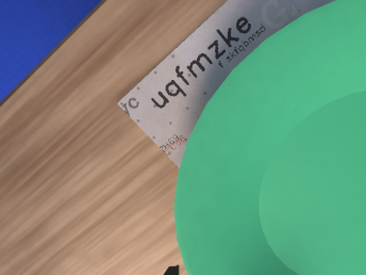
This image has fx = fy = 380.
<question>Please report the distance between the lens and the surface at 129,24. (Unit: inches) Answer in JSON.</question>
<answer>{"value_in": 7.4}</answer>
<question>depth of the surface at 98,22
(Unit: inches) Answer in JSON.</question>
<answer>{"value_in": 7.4}</answer>
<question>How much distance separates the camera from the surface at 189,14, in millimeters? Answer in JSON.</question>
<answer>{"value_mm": 185}</answer>
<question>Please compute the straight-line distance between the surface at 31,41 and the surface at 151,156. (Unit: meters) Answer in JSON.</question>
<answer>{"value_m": 0.755}</answer>
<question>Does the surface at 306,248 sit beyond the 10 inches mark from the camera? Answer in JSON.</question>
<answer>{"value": false}</answer>
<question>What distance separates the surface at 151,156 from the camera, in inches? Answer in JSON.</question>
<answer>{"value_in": 8.1}</answer>
